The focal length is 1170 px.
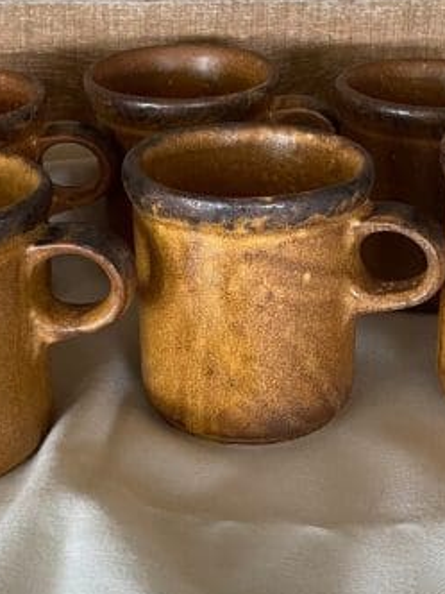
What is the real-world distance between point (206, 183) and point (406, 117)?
0.43 feet

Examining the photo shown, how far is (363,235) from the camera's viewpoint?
0.58 m

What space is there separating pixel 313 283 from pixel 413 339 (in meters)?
0.16

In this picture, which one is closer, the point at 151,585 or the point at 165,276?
the point at 151,585

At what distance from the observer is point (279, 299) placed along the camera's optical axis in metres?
0.57

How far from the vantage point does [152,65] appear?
0.78 metres

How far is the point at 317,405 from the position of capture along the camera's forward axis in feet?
1.98

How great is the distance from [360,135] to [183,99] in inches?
4.4

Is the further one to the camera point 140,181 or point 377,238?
point 377,238

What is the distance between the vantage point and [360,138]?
2.34 ft

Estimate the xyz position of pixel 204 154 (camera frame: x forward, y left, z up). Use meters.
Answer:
(0.63, 0.01, 0.08)

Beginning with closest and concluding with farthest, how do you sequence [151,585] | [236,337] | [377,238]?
1. [151,585]
2. [236,337]
3. [377,238]

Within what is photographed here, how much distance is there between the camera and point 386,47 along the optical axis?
0.82m

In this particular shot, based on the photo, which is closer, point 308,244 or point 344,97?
point 308,244

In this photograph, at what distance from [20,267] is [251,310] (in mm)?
112

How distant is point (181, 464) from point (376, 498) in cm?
10

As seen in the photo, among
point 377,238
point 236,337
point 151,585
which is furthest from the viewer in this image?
point 377,238

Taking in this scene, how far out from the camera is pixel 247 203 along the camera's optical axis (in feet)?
1.77

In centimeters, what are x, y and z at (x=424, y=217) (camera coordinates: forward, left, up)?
(59, -10, 4)

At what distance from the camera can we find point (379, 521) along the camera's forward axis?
54 cm

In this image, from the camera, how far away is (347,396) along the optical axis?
0.63 meters

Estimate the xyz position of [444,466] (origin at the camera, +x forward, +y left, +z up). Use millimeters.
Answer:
(585, -109, -83)

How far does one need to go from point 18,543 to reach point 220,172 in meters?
0.23
